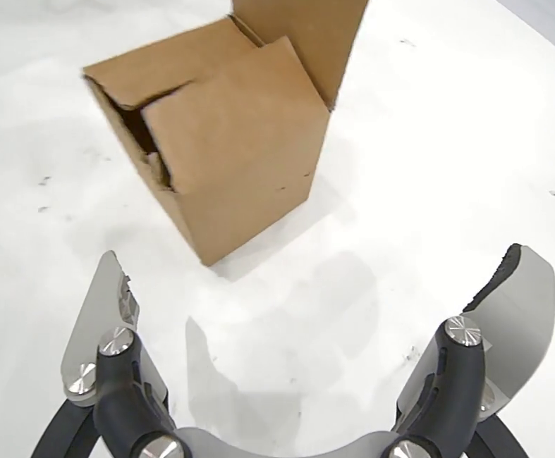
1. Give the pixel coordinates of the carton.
[235, 153]
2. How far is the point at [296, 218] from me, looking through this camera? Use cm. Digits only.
22.3
